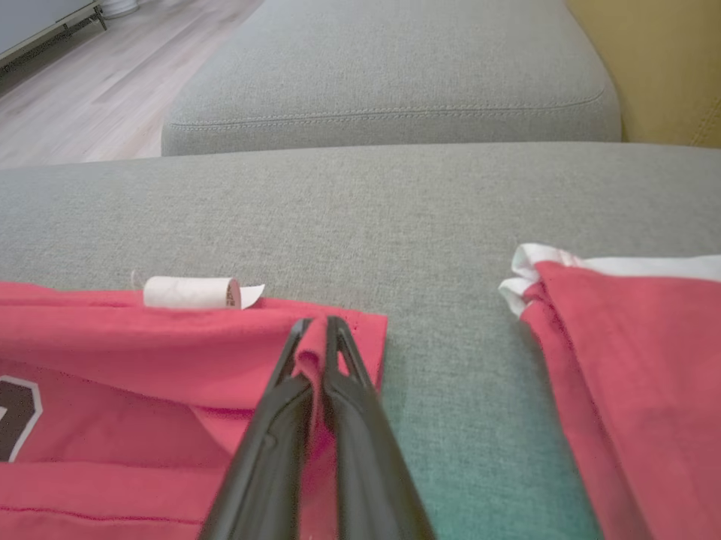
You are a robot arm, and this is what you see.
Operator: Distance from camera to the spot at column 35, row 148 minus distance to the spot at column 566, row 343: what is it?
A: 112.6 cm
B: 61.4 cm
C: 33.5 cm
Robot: A
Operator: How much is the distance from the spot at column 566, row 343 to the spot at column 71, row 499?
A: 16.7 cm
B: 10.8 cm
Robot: A
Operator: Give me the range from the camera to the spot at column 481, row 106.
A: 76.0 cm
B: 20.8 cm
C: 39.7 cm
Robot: C
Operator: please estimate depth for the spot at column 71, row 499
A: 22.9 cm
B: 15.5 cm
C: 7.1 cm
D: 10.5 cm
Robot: D
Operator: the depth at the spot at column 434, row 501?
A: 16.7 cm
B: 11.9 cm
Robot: B
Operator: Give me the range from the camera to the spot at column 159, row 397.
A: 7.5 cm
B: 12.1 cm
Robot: B
